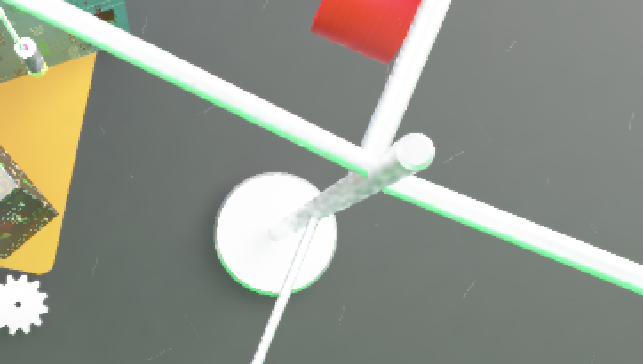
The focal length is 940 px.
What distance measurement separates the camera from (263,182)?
834mm

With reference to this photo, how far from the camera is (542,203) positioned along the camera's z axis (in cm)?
88.6

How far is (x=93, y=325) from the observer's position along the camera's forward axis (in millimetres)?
809

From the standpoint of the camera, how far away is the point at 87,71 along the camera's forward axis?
83.3cm

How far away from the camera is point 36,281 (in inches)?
31.27

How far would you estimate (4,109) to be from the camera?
81.7 cm
